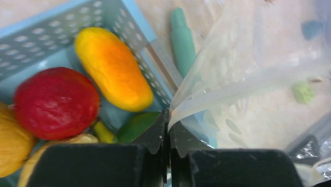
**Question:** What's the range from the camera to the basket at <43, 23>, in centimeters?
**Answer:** 14.4

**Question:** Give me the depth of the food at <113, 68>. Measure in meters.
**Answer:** 0.187

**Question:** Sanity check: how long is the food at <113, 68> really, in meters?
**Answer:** 0.117

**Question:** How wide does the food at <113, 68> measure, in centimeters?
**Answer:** 5.6

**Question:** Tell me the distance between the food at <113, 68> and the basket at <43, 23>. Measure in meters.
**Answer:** 0.072

